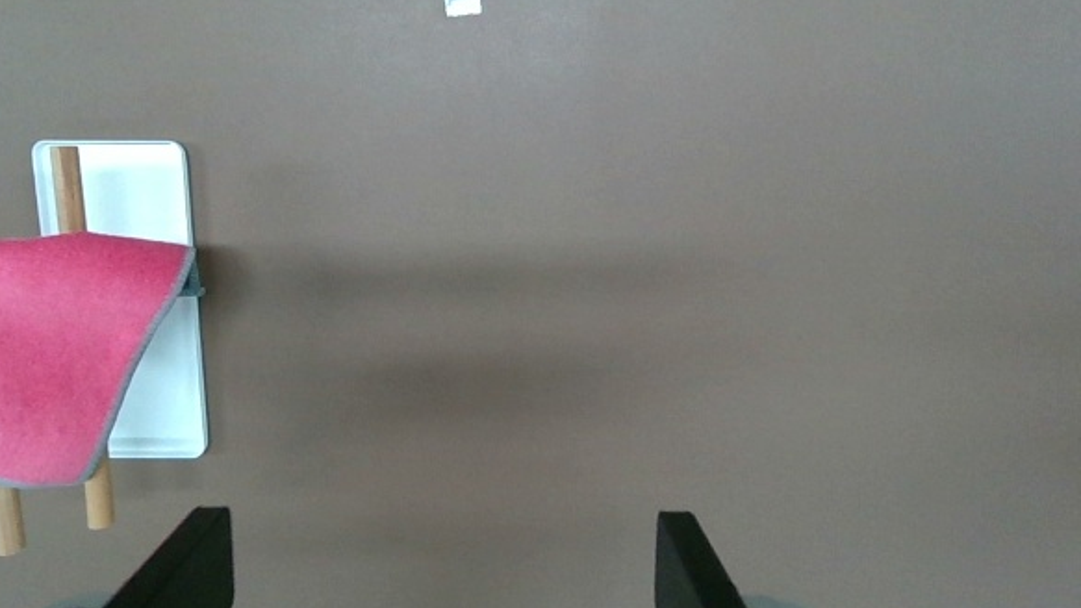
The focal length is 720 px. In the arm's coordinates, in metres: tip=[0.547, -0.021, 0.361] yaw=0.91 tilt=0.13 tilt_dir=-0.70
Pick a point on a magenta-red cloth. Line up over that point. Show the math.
Magenta-red cloth: at (52, 317)
Where the gripper would land: (481, 229)
Error right in the picture ≈ -0.249 m
Error up in the picture ≈ -0.025 m
Picture right, in the arm's axes = (cos(yaw), sin(yaw)) = (cos(0.91), sin(0.91)) = (0.614, 0.790)
Picture up, in the arm's axes = (-sin(yaw), cos(yaw)) = (-0.790, 0.614)
Move = error right * picture right + error up * picture up = -0.249 * (0.614, 0.790) + (-0.025) * (-0.790, 0.614) = (-0.133, -0.212) m
Goal = tip + move = (0.547, -0.021) + (-0.133, -0.212) = (0.414, -0.233) m
Length of the move = sqrt((-0.133)^2 + (-0.212)^2) = 0.250 m
Lined up before moving (within 0.02 m)? 0.250 >= 0.02, so no
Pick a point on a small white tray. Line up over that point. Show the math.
Small white tray: at (136, 180)
Where the gripper would land: (481, 229)
Error right in the picture ≈ -0.251 m
Error up in the picture ≈ 0.041 m
Picture right, in the arm's axes = (cos(yaw), sin(yaw)) = (cos(0.91), sin(0.91)) = (0.614, 0.790)
Picture up, in the arm's axes = (-sin(yaw), cos(yaw)) = (-0.790, 0.614)
Move = error right * picture right + error up * picture up = -0.251 * (0.614, 0.790) + 0.041 * (-0.790, 0.614) = (-0.187, -0.173) m
Goal = tip + move = (0.547, -0.021) + (-0.187, -0.173) = (0.360, -0.194) m
Length of the move = sqrt((-0.187)^2 + (-0.173)^2) = 0.255 m
Lined up before moving (within 0.02 m)? 0.255 >= 0.02, so no
